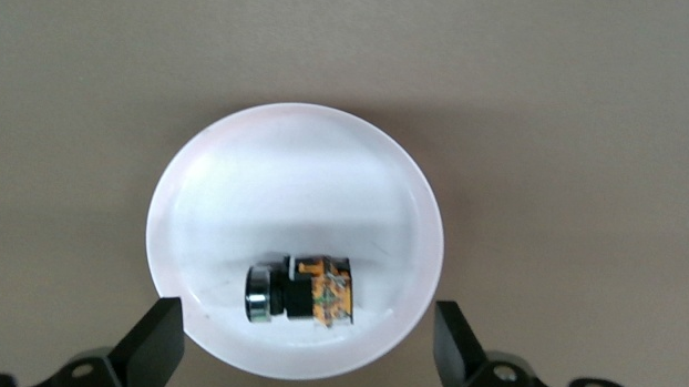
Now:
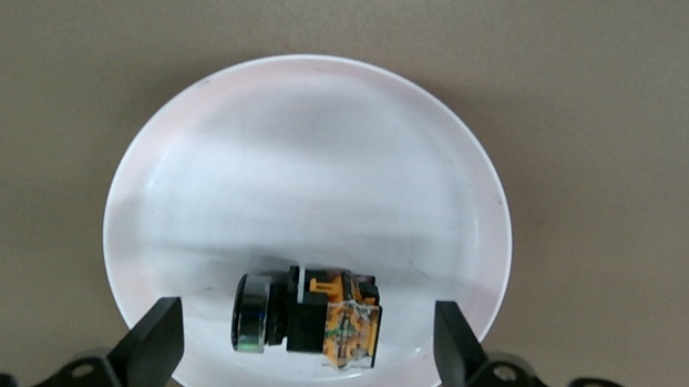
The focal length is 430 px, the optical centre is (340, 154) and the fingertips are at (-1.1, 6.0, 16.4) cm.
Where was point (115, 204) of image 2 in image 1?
[152, 225]
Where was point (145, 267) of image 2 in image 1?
[178, 268]
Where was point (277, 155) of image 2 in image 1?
[265, 177]
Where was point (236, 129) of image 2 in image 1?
[233, 162]
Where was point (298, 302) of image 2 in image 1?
[291, 279]
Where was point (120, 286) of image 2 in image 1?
[161, 283]
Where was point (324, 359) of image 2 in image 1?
[315, 321]
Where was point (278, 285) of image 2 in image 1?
[276, 271]
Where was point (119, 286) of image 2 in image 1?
[160, 283]
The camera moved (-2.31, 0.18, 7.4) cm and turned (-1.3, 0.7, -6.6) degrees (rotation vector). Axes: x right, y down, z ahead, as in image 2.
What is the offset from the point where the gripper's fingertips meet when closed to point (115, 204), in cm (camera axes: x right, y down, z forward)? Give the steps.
Match in image 1: (152, 225)
Lens distortion: small
With the camera's turn undone = (152, 225) rotated by (1.3, -0.7, 6.6) degrees = (140, 193)
Parallax in x = 140 - 115 = 25 px
Pixels from centre = 140 - 340 = -200 px
Depth = (focal length * move right - pixels from centre * move ahead) / parallax = (430 * (-2.31) - (-200) * 7.4) / 25 = (-993.3 - (-1480)) / 25 = 486.7 / 25 = 19.5 cm
Right of the camera = (x - centre x) * depth / focal length = (115 - 340) * 19.5 / 430 = -10.2 cm
Down from the camera = (y - centre y) * depth / focal length = (204 - 154) * 19.5 / 430 = 2.3 cm
From the fingertips = (right, down, depth) - fingertips = (-10.2, 2.3, 19.5) - (-1.1, 6.0, 16.4) = (-9.1, -3.7, 3.1) cm
Between the fingers? no
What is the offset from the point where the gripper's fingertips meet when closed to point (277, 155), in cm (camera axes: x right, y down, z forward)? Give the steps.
Match in image 1: (265, 177)
Lens distortion: small
With the camera's turn undone = (265, 177) rotated by (1.3, -0.7, 6.6) degrees = (258, 158)
Parallax in x = 258 - 277 = -19 px
Pixels from centre = 258 - 340 = -82 px
Depth = (focal length * move right - pixels from centre * move ahead) / parallax = (430 * (-2.31) - (-82) * 7.4) / (-19) = (-993.3 - (-606.8)) / (-19) = -386.5 / (-19) = 20.3 cm
Right of the camera = (x - centre x) * depth / focal length = (277 - 340) * 20.3 / 430 = -3.0 cm
Down from the camera = (y - centre y) * depth / focal length = (155 - 154) * 20.3 / 430 = 0.0 cm
From the fingertips = (right, down, depth) - fingertips = (-3.0, 0.0, 20.3) - (-1.1, 6.0, 16.4) = (-1.9, -6.0, 3.9) cm
Between the fingers? no
